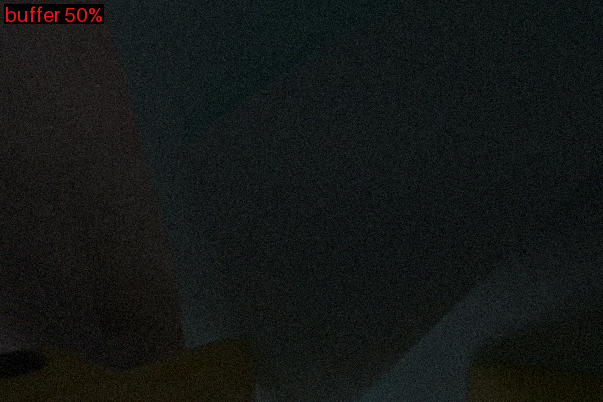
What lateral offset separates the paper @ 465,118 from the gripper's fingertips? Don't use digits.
right by one centimetre
